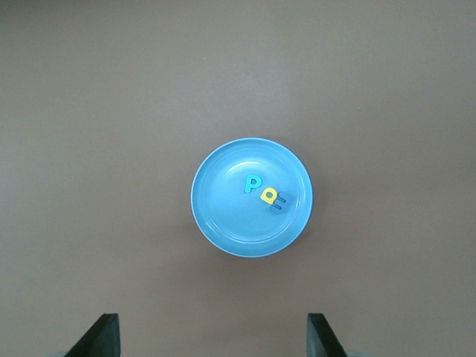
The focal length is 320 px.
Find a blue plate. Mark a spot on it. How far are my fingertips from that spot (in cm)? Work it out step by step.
Where the fingertips would meet: pixel (214, 320), depth ≈ 16.4 cm
Blue plate: pixel (251, 187), depth ≈ 53.2 cm
Ahead = object depth - fingertip depth = 53.2 - 16.4 = 36.8 cm
Right of the fingertips ≈ 3.8 cm
Down from the fingertips ≈ -8.3 cm
Total distance = √(ahead² + right² + down²) = √(36.8² + 3.8² + (-8.3)²) = 37.9 cm
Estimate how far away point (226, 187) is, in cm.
53.6
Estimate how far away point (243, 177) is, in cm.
53.2
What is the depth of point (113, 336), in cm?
14.5
